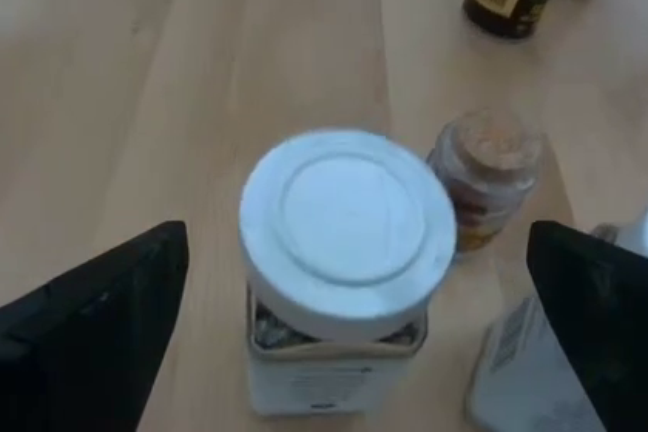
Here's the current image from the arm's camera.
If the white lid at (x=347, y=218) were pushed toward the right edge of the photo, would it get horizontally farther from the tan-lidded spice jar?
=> no
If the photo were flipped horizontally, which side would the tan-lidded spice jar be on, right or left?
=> left
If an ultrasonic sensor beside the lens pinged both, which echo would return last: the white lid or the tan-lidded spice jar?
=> the tan-lidded spice jar
